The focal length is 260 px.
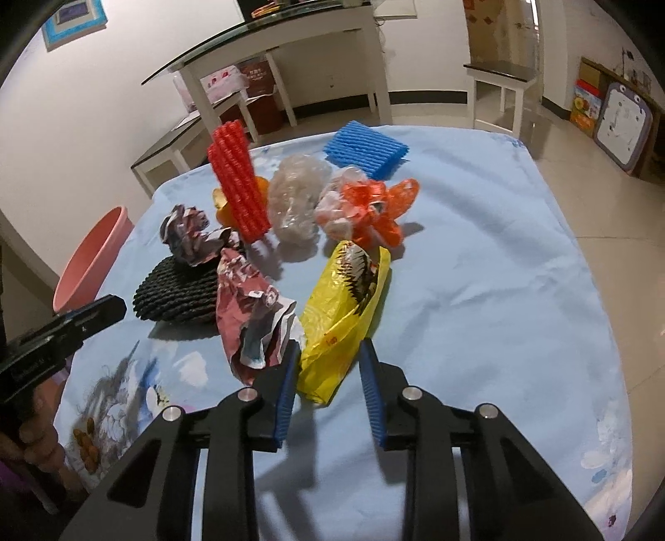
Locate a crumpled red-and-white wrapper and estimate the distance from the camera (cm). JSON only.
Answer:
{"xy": [253, 316], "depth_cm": 12.3}

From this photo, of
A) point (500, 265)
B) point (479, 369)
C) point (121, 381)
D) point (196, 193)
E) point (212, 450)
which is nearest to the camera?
point (212, 450)

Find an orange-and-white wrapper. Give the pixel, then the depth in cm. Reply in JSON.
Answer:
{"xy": [370, 207], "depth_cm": 14.9}

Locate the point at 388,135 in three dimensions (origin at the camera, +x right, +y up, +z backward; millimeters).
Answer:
(65, 167, -250)

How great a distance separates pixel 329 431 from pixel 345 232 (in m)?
0.116

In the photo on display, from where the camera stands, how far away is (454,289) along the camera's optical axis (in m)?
0.140

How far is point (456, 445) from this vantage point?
62mm

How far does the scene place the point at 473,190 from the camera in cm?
18.0

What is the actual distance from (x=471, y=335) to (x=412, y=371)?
0.038 m

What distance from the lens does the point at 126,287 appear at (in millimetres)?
233

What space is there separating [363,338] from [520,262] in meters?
0.116

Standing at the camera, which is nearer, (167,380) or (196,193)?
(167,380)

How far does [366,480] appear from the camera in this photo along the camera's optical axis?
3.63 inches

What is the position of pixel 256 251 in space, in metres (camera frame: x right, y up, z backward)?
(-0.062, 0.026, -0.206)

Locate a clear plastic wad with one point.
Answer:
(297, 199)

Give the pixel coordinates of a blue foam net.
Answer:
(366,151)

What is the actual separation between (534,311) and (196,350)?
0.736 feet

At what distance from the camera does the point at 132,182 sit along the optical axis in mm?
909

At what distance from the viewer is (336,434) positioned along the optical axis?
0.360 ft

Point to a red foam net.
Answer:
(238, 183)

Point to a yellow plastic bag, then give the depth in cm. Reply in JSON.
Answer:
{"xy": [341, 308], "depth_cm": 12.8}

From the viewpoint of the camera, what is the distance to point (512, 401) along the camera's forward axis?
93 millimetres

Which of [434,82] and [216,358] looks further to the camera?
[434,82]
